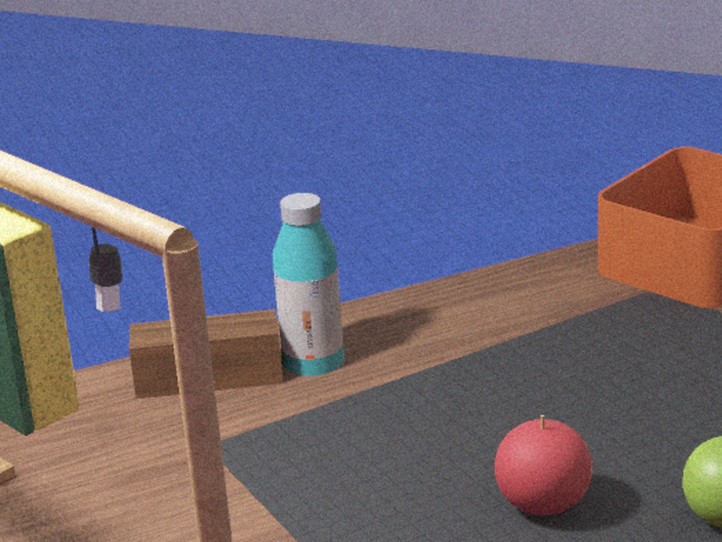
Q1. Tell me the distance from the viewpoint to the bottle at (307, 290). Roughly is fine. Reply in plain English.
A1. Depth: 1.3 m.

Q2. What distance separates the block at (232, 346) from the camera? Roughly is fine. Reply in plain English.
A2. Roughly 1.3 m from the viewpoint.

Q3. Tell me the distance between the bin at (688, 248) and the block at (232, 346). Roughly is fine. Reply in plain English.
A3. About 0.4 m apart.

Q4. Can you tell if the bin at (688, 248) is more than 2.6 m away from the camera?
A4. no

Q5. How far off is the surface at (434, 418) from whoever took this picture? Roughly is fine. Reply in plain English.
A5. The camera is 1.3 m from the surface at (434, 418).

